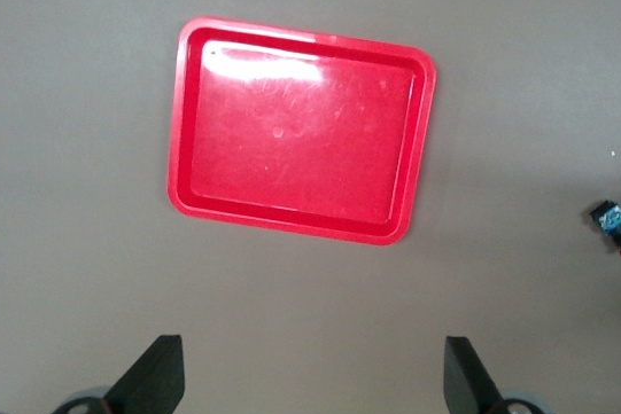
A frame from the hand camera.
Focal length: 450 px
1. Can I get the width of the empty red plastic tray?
about 334 mm
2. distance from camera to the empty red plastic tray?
about 614 mm
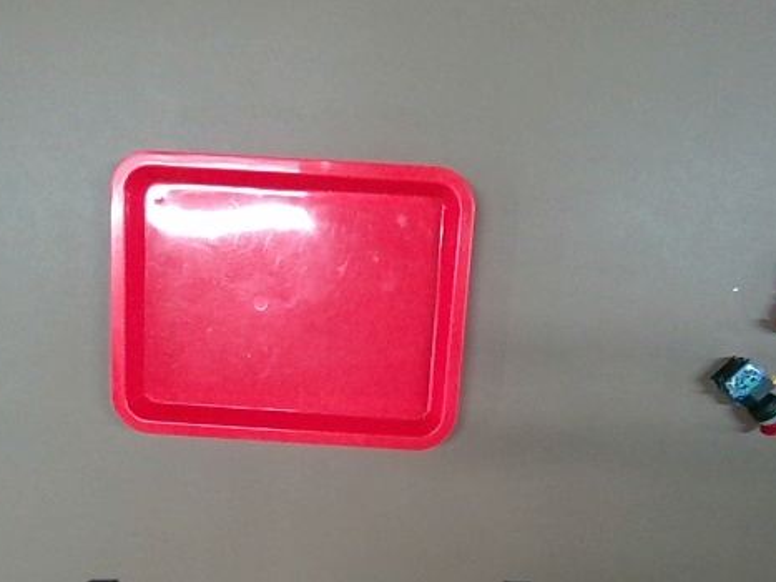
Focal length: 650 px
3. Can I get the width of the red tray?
about 334 mm
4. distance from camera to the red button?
about 615 mm
